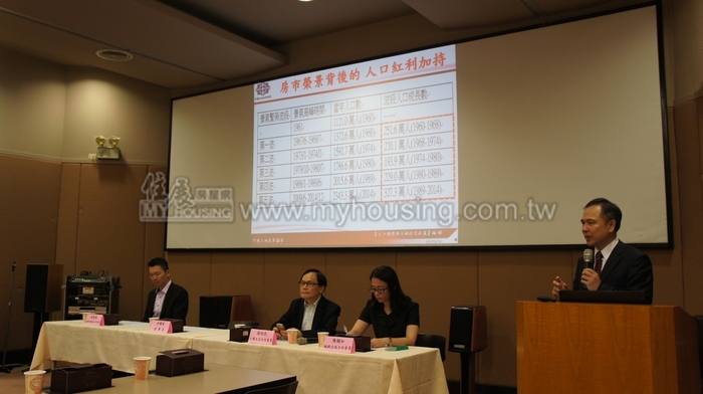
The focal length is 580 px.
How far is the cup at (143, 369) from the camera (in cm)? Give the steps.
Edges: (142, 356), (142, 380)
True size across the view: about 11.2 cm
Size in the image = 380 - 356 = 24 px
Depth = focal length * true size / size in the image = 580 * 11.2 / 24 = 270.7 cm
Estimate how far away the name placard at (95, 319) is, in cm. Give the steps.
Edges: (83, 318), (104, 320)
True size across the view: about 18.3 cm
Size in the image = sqrt((104 - 83)^2 + (320 - 318)^2) = 21 px
Depth = focal length * true size / size in the image = 580 * 18.3 / 21 = 505.4 cm
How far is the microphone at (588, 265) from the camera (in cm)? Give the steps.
Edges: (587, 248), (586, 289)
True size across the view: about 21.2 cm
Size in the image = sqrt((587 - 586)^2 + (289 - 248)^2) = 41 px
Depth = focal length * true size / size in the image = 580 * 21.2 / 41 = 299.9 cm
